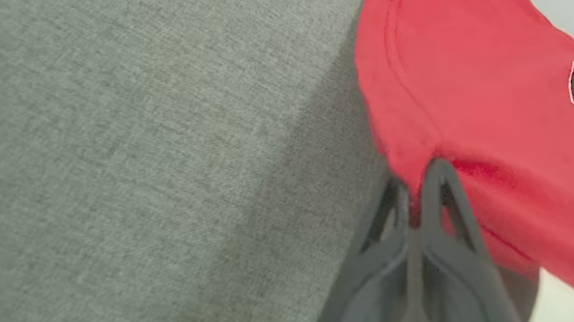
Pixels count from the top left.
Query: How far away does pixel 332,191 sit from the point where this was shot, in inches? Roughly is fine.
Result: 7 in
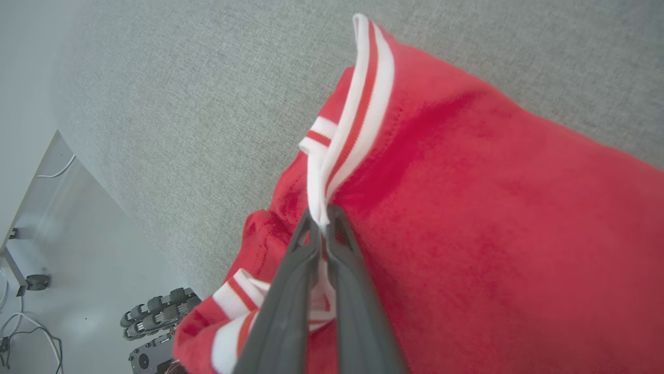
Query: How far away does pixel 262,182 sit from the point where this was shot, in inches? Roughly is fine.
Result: 6 in
